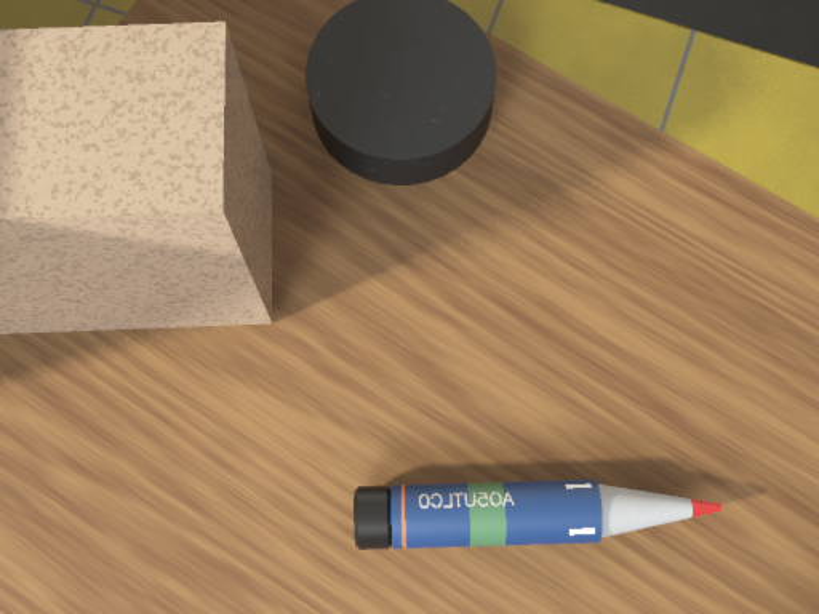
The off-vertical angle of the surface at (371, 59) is 90°.
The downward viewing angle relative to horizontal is 72°.
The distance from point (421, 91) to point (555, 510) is 4.9in.
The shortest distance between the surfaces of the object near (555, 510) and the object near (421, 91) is 3.5in.
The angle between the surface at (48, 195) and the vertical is 90°.
